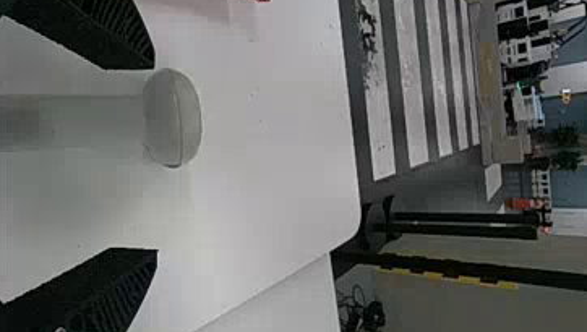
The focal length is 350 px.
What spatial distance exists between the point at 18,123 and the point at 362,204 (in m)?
2.155

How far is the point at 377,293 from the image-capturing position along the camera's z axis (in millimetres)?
2290

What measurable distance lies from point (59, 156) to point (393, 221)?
99.65 inches

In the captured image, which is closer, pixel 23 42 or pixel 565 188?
pixel 23 42

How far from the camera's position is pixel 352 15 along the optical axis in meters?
2.267

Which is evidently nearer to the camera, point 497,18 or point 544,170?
point 497,18

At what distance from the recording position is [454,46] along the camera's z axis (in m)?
4.605

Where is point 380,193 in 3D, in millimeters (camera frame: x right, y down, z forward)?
(603, 191, 2477)

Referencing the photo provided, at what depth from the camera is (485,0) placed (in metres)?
5.688

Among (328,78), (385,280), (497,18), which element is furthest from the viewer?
(497,18)

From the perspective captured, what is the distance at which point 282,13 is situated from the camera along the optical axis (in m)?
0.428

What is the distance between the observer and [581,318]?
1691 mm

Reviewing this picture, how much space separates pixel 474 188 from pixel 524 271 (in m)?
4.394

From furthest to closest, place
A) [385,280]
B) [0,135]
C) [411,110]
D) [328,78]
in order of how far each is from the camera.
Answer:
1. [411,110]
2. [385,280]
3. [328,78]
4. [0,135]

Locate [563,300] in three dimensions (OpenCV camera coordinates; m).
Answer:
(1.294, 0.646, 1.727)

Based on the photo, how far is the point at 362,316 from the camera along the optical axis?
2.098 meters

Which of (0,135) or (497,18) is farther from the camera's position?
(497,18)

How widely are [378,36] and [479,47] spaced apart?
14.153 ft

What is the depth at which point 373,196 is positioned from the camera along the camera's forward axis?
94.24 inches

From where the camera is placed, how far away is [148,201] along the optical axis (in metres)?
0.276

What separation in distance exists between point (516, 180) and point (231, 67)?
10.521m

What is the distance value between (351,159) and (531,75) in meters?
9.970

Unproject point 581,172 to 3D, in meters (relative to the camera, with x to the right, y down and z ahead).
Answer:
(9.097, 0.202, 11.289)
